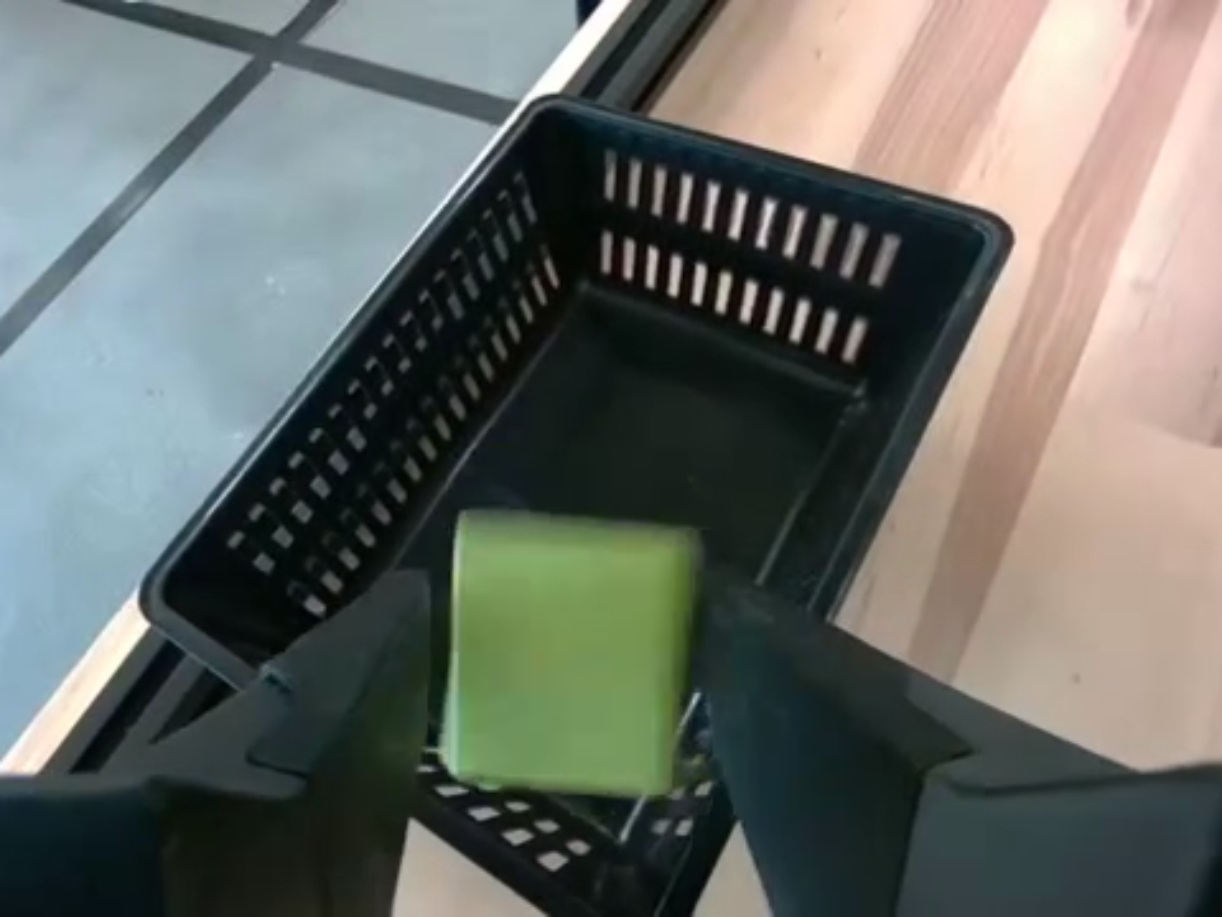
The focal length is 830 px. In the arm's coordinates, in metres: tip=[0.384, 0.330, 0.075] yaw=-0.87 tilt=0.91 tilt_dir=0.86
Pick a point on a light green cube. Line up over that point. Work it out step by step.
Light green cube: at (571, 648)
Going straight down, the gripper lands at: (570, 610)
Error right in the picture: about 0.001 m
Error up in the picture: about -0.008 m
Picture right, in the arm's axes = (cos(yaw), sin(yaw)) = (cos(-0.87), sin(-0.87)) = (0.645, -0.764)
Picture up, in the arm's axes = (-sin(yaw), cos(yaw)) = (0.764, 0.645)
Move = error right * picture right + error up * picture up = 0.001 * (0.645, -0.764) + (-0.008) * (0.764, 0.645) = (-0.005, -0.006) m
Target = tip + move = (0.384, 0.330) + (-0.005, -0.006) = (0.379, 0.324) m
Distance to move = sqrt((-0.005)^2 + (-0.006)^2) = 0.008 m
Already lined up (within 0.02 m)? 0.008 < 0.02, so yes
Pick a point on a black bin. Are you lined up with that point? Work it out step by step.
Black bin: at (622, 485)
Going straight down, the gripper lands at: (570, 610)
Error right in the picture: about 0.007 m
Error up in the picture: about 0.064 m
Picture right, in the arm's axes = (cos(yaw), sin(yaw)) = (cos(-0.87), sin(-0.87)) = (0.645, -0.764)
Picture up, in the arm's axes = (-sin(yaw), cos(yaw)) = (0.764, 0.645)
Move = error right * picture right + error up * picture up = 0.007 * (0.645, -0.764) + 0.064 * (0.764, 0.645) = (0.053, 0.036) m
Target = tip + move = (0.384, 0.330) + (0.053, 0.036) = (0.437, 0.366) m
Distance to move = sqrt(0.053^2 + 0.036^2) = 0.064 m
Lined up (within 0.02 m)? 0.064 >= 0.02, so no
